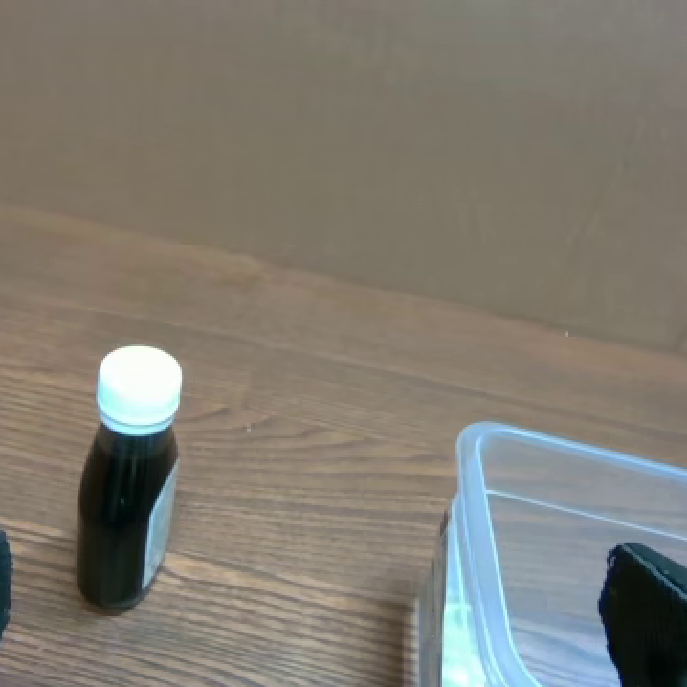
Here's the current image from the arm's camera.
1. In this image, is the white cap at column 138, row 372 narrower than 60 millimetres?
yep
